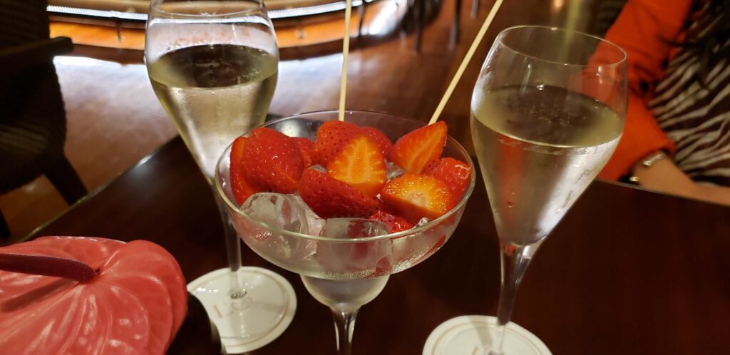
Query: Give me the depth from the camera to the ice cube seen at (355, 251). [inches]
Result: Approximately 10.5 inches.
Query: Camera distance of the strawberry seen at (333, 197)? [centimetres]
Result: Approximately 29.1 centimetres.
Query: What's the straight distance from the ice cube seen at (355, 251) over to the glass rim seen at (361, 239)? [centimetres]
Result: Approximately 0.8 centimetres.
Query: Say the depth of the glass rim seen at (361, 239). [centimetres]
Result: Approximately 26.2 centimetres.
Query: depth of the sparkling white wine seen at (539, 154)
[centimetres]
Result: Approximately 31.4 centimetres.
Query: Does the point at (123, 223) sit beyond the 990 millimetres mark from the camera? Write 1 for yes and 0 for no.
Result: 0
